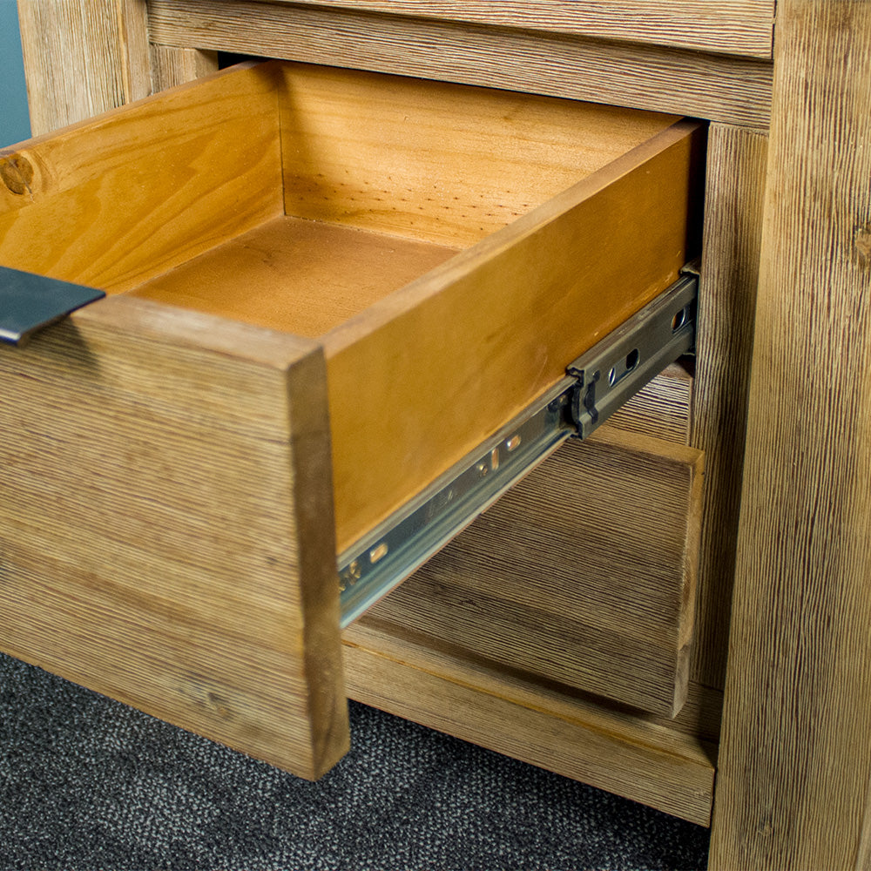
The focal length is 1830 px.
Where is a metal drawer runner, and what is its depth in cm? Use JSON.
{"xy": [522, 447], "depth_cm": 97.8}
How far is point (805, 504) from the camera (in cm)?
113.1
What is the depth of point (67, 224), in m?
1.094
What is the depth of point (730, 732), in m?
1.238
